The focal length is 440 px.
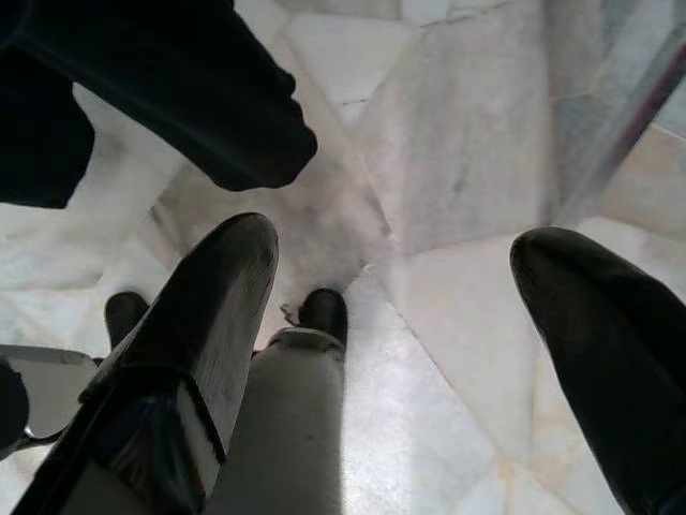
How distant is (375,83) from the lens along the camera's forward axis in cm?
63.4

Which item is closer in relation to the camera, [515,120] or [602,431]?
[602,431]

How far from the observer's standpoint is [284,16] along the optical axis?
0.646 meters

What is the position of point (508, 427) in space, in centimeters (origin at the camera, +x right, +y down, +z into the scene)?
(23.6, 25.3, 61.9)

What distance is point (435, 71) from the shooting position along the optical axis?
62.9cm

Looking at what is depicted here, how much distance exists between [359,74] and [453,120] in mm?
153

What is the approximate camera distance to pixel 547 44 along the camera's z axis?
2.024ft

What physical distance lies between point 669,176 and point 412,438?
0.516 metres

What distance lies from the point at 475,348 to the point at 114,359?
2.015 feet

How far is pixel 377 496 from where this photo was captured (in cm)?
63.5

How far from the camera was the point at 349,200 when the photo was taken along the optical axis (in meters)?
0.634

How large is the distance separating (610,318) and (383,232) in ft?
1.850

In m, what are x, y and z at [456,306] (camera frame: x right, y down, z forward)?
(0.161, 0.080, 0.622)

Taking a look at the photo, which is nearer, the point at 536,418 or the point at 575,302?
the point at 575,302

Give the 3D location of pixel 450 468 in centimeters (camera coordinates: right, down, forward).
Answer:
(15.5, 31.5, 62.6)

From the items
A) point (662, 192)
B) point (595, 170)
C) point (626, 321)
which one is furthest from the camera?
point (662, 192)

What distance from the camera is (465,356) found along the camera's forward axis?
621 mm

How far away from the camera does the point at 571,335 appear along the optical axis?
7.9cm

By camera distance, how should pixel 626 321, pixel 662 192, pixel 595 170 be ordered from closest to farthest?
pixel 626 321 → pixel 595 170 → pixel 662 192

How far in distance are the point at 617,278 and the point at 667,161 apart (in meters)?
0.682

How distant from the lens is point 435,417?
625 mm

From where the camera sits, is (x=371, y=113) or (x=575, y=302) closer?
(x=575, y=302)

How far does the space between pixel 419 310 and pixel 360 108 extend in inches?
11.98
